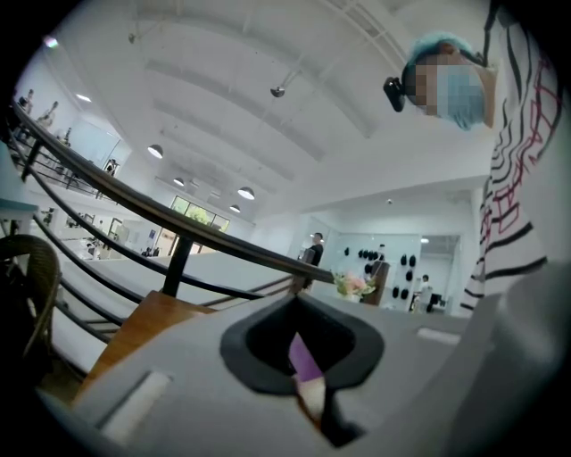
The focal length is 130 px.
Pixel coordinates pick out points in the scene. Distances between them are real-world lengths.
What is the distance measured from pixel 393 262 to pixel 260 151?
539.3 cm

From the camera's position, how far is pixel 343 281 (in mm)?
736

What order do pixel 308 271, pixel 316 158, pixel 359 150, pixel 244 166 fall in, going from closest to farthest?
pixel 308 271, pixel 359 150, pixel 316 158, pixel 244 166

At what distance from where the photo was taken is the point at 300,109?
8.242 feet

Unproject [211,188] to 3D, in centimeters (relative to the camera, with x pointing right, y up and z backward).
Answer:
(-385.5, 191.2, -586.0)

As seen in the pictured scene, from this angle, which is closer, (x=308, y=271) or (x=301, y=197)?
(x=308, y=271)

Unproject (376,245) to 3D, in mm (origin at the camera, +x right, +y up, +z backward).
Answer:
(2693, -569, -3866)

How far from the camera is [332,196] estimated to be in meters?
2.840

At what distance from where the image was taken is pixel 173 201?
16.599 feet

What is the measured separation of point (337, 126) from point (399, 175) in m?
1.936

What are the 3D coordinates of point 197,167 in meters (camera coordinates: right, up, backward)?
(-4.164, 2.705, -4.993)

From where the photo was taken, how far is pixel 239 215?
21.221ft

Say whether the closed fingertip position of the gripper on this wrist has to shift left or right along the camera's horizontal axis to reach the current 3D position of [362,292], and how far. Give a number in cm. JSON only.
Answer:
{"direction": "right", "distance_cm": 39.9}

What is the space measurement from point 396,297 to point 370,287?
3570mm

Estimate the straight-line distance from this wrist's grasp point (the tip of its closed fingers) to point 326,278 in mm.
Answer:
791

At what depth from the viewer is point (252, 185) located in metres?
5.617

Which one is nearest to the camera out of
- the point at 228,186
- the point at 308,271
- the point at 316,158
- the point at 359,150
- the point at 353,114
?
the point at 308,271

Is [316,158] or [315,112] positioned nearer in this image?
[315,112]

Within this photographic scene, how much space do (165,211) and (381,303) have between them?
4.627 m

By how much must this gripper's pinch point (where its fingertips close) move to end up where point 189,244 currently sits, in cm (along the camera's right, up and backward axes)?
(-47.3, -2.0, -42.0)

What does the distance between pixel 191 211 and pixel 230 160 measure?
3144 mm

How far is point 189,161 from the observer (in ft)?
15.387

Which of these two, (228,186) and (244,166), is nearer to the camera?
(244,166)

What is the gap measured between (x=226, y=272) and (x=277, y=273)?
100.2cm

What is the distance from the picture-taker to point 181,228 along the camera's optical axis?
43.9 centimetres

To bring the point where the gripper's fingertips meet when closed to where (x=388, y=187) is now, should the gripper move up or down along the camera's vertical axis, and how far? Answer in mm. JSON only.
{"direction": "up", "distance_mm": 688}

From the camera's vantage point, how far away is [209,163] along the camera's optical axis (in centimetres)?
477.0
